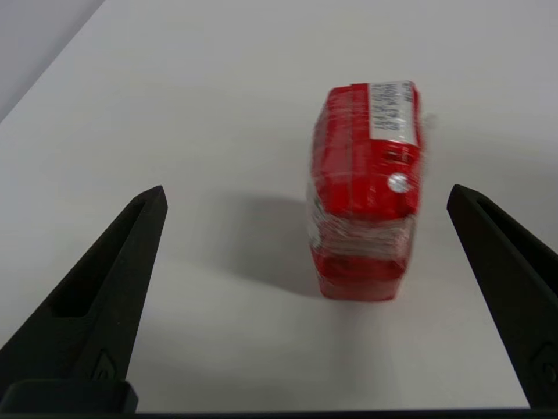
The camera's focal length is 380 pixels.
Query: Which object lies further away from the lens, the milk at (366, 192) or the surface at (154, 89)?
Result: the surface at (154, 89)
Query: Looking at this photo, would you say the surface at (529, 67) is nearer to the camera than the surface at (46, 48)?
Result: yep
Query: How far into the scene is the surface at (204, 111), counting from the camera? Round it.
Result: 0.26 meters
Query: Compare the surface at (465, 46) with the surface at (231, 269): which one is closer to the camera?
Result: the surface at (231, 269)
